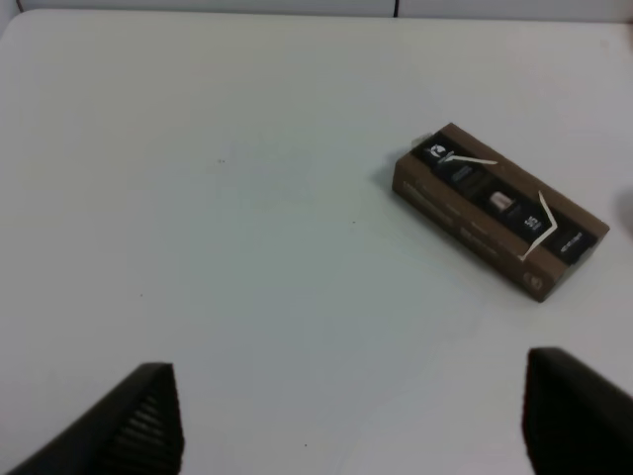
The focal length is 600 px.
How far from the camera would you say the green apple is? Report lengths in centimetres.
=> This image doesn't seem to have a green apple in it.
Point to the brown-and-black carton.
=> 499,210
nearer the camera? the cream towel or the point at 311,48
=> I don't see any cream towel in this image.
